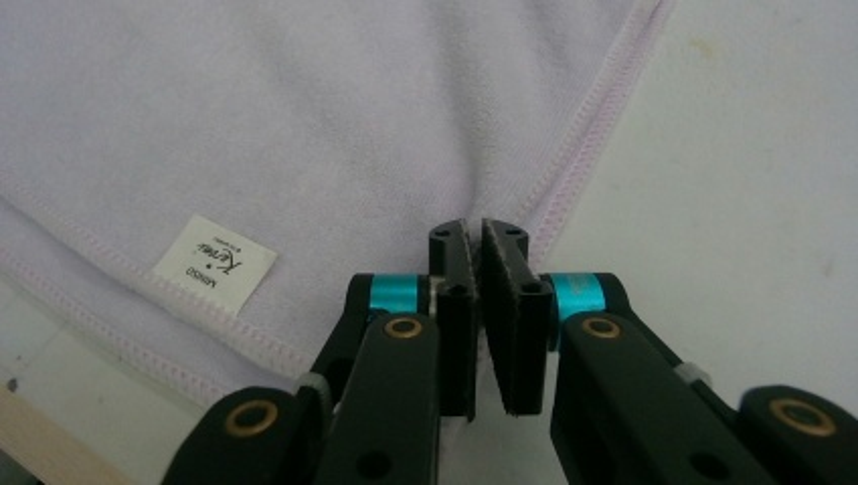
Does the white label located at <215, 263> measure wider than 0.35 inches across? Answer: yes
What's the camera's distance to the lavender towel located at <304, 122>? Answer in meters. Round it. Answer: It's 0.15 meters away.
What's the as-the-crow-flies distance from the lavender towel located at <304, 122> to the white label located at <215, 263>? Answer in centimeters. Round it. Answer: Just about 5 centimeters.
